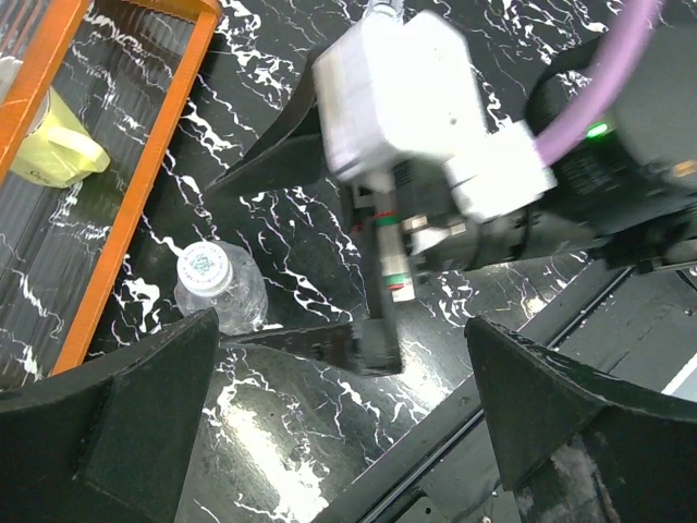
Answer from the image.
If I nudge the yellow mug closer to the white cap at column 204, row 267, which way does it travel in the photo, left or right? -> Right.
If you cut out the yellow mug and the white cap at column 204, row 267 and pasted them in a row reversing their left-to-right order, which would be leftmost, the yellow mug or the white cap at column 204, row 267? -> The white cap.
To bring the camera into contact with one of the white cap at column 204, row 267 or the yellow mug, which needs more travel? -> The yellow mug.
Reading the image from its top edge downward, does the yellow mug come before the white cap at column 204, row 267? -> Yes.
